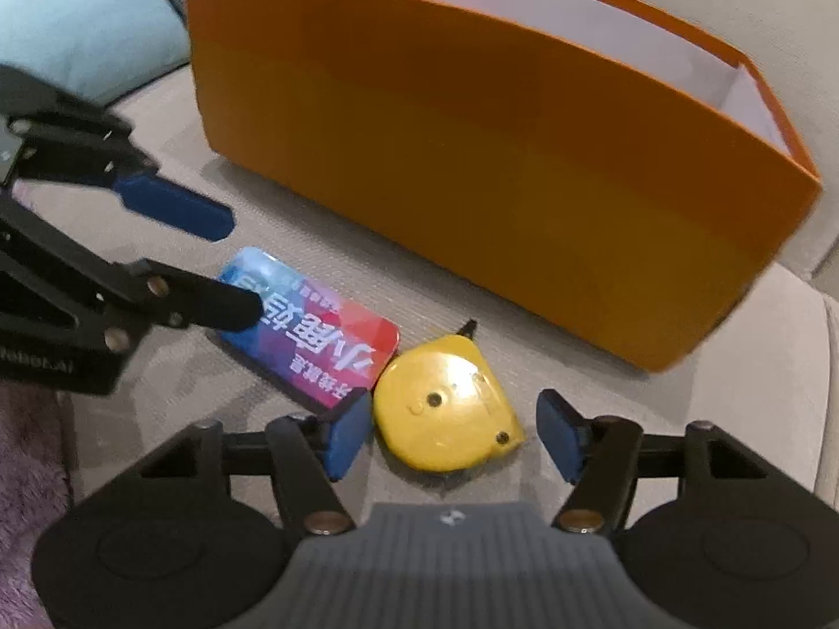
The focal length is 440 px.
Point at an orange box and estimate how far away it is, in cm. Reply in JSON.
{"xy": [553, 138], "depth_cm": 13.9}
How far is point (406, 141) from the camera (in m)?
0.17
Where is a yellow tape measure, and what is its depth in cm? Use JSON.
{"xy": [444, 415], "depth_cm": 15.6}
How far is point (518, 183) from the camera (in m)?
0.16
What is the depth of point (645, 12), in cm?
25.1
